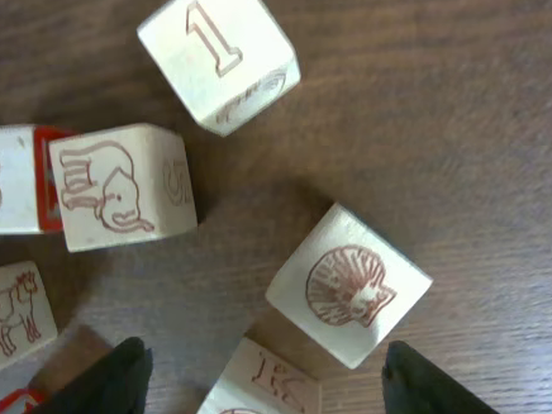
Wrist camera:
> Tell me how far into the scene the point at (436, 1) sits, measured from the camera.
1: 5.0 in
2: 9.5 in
1
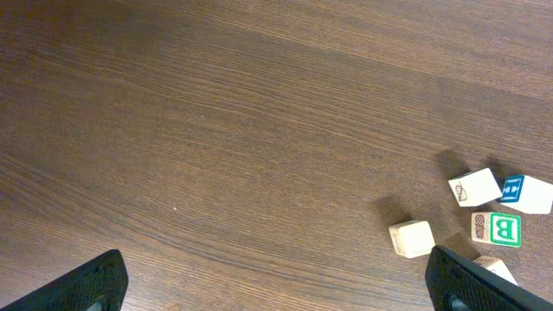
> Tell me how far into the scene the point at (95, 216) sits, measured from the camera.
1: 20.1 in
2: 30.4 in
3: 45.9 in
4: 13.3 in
4
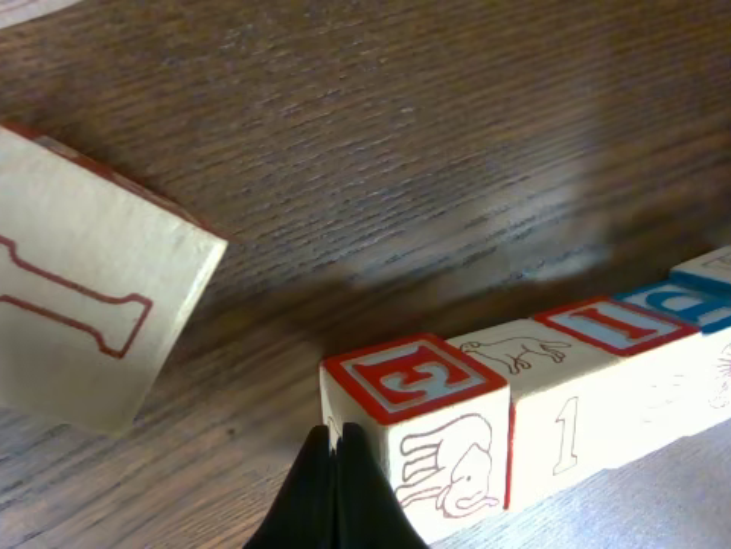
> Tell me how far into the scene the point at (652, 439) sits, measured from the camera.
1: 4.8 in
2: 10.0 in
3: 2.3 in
1
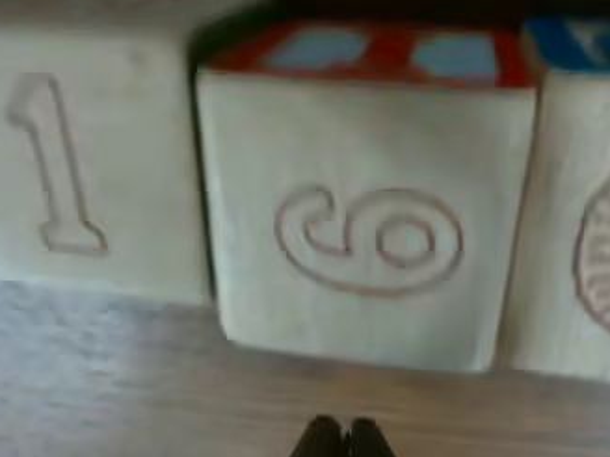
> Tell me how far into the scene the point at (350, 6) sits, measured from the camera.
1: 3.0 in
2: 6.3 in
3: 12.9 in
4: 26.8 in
1
